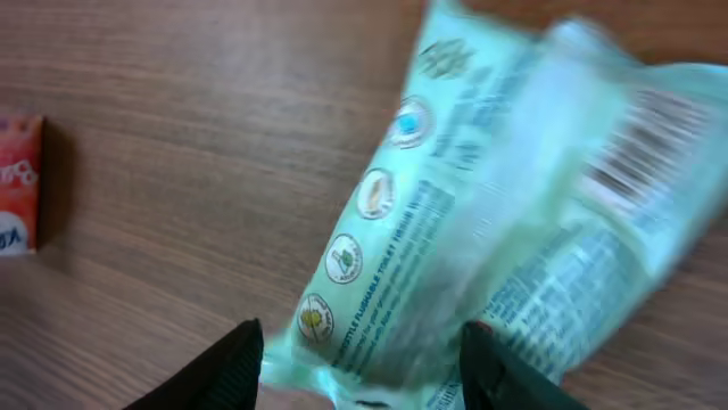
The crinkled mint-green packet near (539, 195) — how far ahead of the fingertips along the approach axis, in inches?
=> 0.4 inches
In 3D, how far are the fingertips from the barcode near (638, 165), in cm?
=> 7.7 centimeters
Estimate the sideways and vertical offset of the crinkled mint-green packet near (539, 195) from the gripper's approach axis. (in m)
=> 0.044 meters right; 0.036 meters up
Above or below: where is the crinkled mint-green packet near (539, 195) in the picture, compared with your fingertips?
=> above
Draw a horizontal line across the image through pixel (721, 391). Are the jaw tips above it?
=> yes
